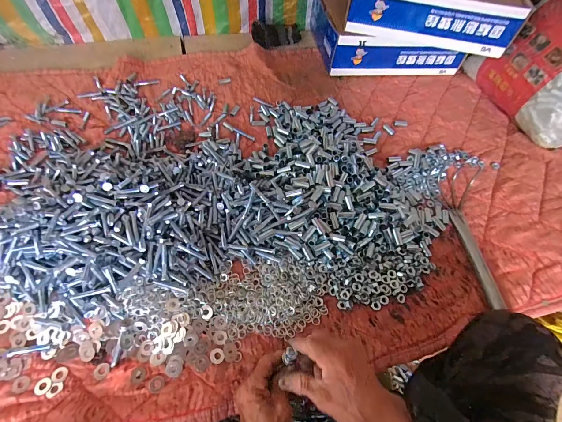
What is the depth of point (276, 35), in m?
0.877
